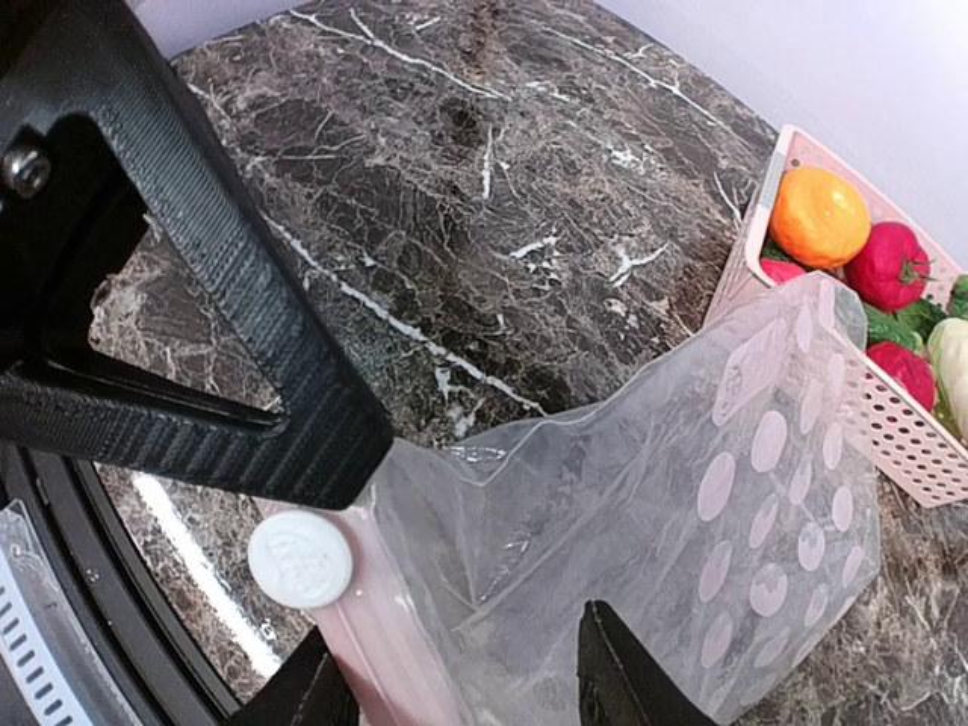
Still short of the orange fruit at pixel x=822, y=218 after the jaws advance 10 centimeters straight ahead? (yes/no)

yes

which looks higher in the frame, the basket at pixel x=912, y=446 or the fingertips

the basket at pixel x=912, y=446

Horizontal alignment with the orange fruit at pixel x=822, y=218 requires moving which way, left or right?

right

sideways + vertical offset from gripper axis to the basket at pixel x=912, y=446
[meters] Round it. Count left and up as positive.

(-0.31, -0.08)

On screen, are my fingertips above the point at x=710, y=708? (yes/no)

yes

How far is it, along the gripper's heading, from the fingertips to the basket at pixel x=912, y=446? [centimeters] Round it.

16

